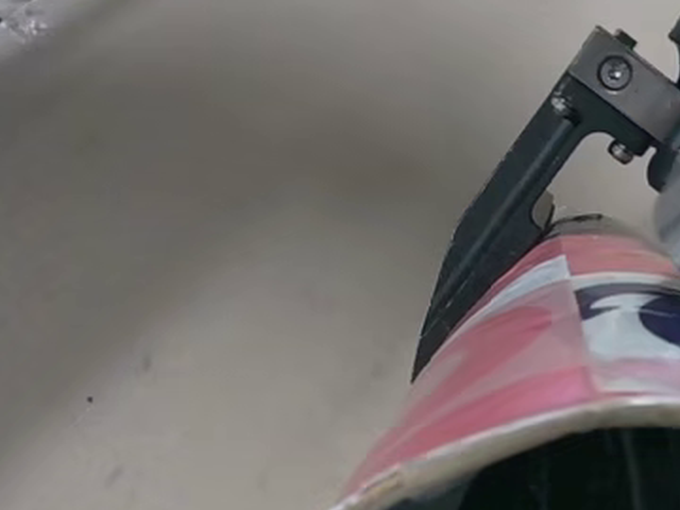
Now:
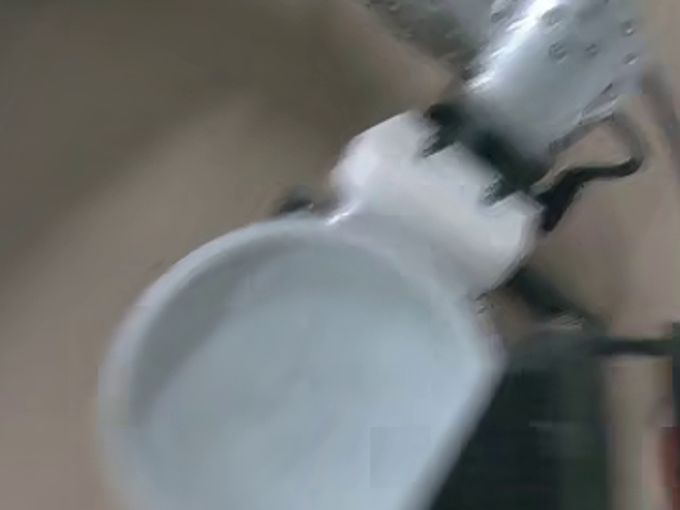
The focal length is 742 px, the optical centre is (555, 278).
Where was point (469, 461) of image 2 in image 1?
on the gripper
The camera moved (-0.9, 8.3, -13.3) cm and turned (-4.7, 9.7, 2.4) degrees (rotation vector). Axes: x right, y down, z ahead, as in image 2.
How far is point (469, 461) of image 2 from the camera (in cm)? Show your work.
Same point in image 1: it moves with the camera, so can't triangulate
Estimated depth ≈ 6.7 cm
